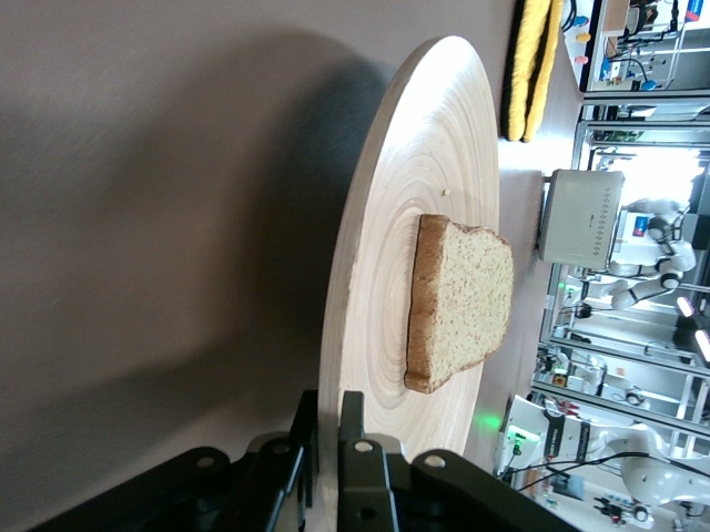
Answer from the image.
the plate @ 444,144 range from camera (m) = 0.27
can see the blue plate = no
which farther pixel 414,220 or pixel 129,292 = pixel 414,220
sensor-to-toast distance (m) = 0.30
